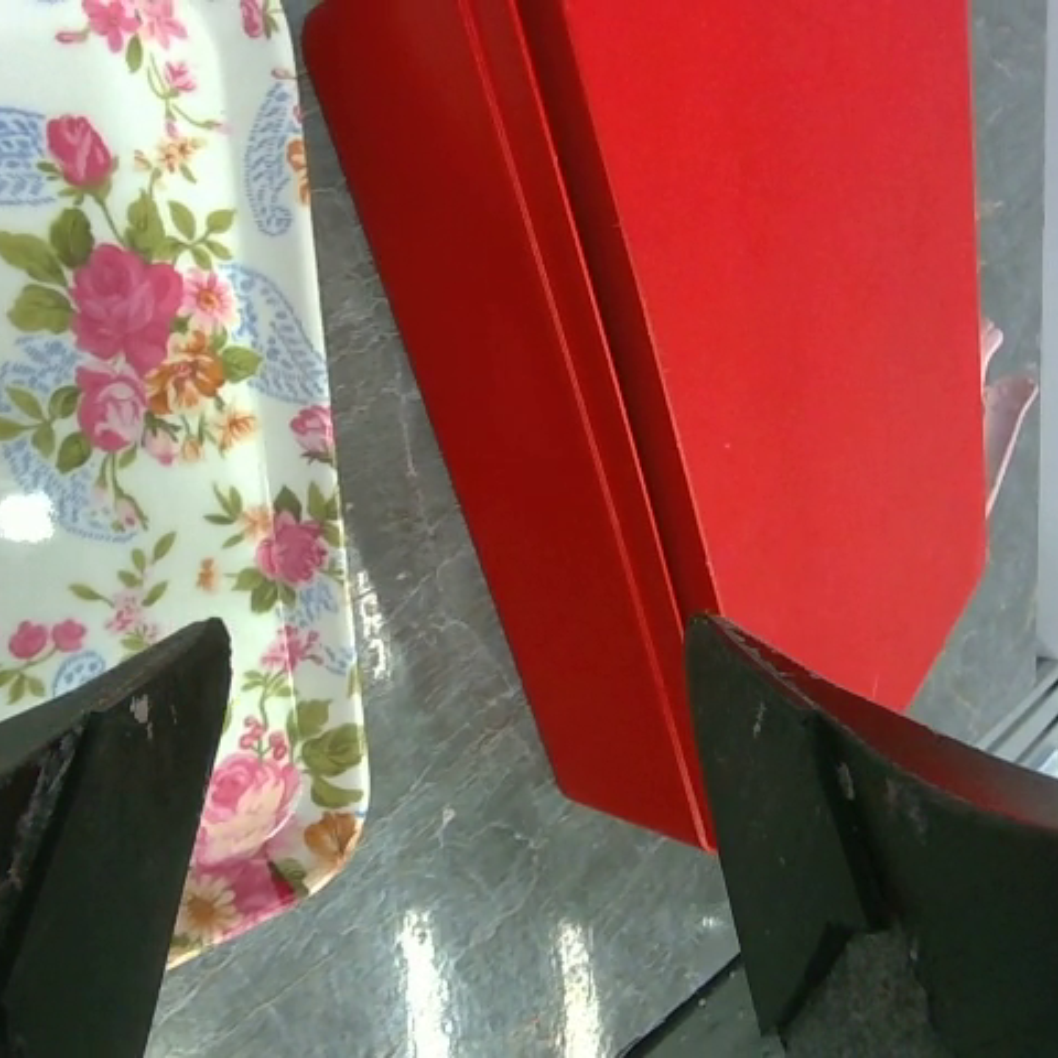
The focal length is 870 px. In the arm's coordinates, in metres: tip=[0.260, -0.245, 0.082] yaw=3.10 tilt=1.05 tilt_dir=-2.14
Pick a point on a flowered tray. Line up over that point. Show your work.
Flowered tray: pixel (42, 439)
Going straight down, the gripper lands at: (258, 606)
Gap right in the picture ≈ -0.048 m
Gap up in the picture ≈ 0.037 m
Picture right, in the arm's axes = (cos(yaw), sin(yaw)) = (cos(3.10), sin(3.10)) = (-0.999, 0.042)
Picture up, in the arm's axes = (-sin(yaw), cos(yaw)) = (-0.042, -0.999)
Move = gap right · picture right + gap up · picture up = -0.048 · (-0.999, 0.042) + 0.037 · (-0.042, -0.999) = (0.046, -0.039) m
New position = tip + move = (0.260, -0.245) + (0.046, -0.039) = (0.306, -0.284) m
Distance to move = √(0.046² + (-0.039)²) = 0.060 m
Lined up already (within 0.02 m)? 0.060 ≥ 0.02, so no
